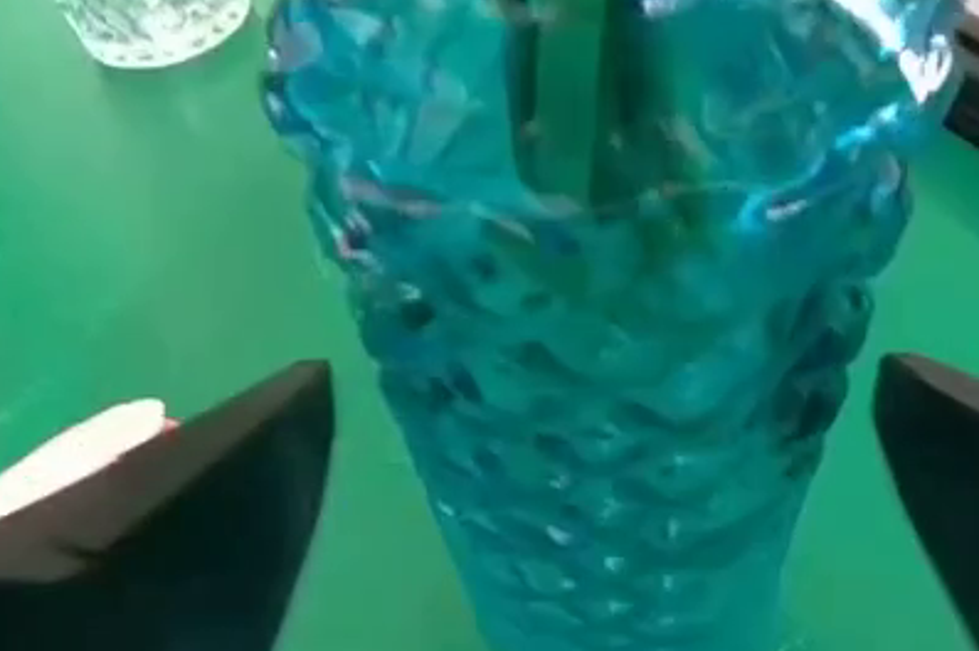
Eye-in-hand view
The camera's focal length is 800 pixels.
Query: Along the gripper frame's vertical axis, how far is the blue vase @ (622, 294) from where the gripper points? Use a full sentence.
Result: To bring the jaws onto the blue vase @ (622, 294) vertically in the wrist view, the gripper should travel 2.9 cm up.
